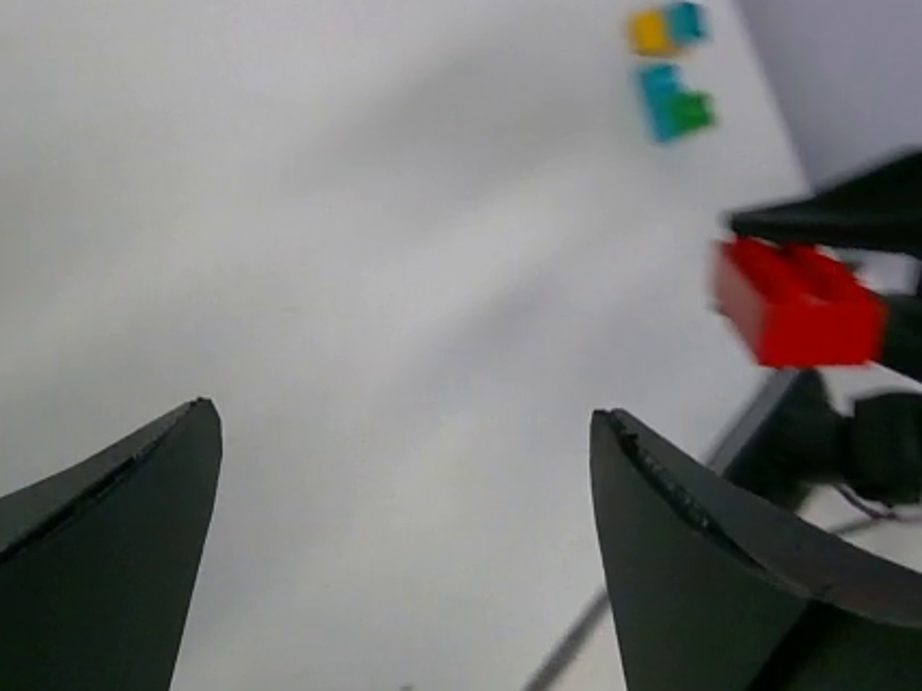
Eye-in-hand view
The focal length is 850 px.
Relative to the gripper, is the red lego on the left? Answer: no
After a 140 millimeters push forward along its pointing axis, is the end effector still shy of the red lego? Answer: no
